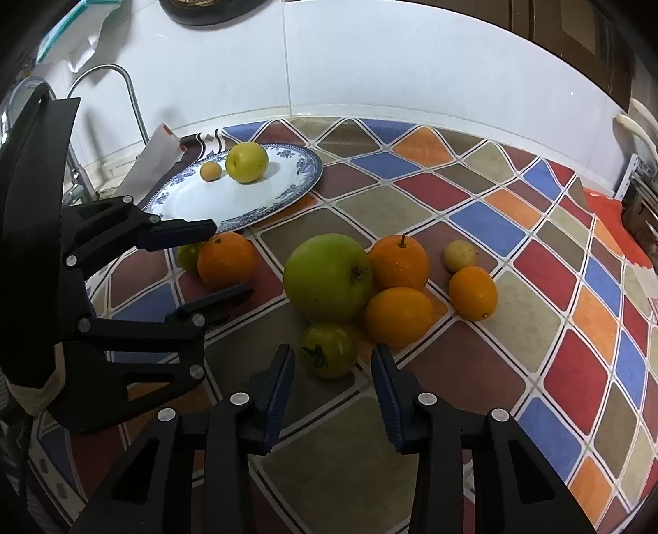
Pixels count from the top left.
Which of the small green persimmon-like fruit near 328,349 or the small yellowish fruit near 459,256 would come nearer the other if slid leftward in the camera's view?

The small yellowish fruit.

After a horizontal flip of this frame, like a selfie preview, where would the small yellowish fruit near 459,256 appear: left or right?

Left.

